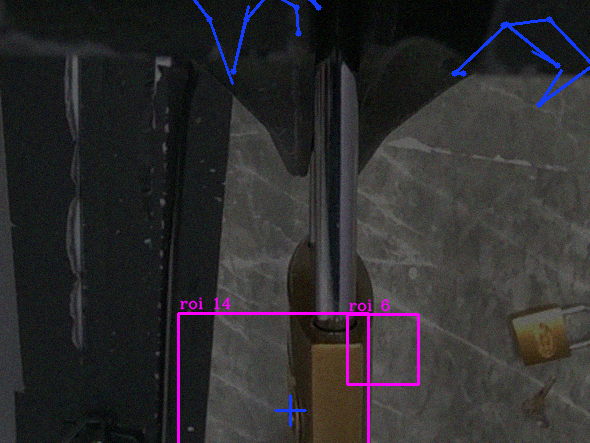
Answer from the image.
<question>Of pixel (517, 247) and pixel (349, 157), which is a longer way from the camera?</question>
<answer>Pixel (517, 247) is the more distant one.</answer>
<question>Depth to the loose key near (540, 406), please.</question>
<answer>15.5 in, roughly.</answer>
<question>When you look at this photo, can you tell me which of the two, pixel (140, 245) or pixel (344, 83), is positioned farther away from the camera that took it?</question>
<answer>I think pixel (140, 245).</answer>
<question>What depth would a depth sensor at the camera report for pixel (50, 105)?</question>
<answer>Roughly 14.6 in.</answer>
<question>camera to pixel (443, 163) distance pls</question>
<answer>13.8 in or so.</answer>
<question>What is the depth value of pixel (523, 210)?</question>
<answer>Its depth is about 13.9 in.</answer>
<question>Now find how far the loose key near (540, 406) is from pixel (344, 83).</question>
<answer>Around 15.1 in.</answer>
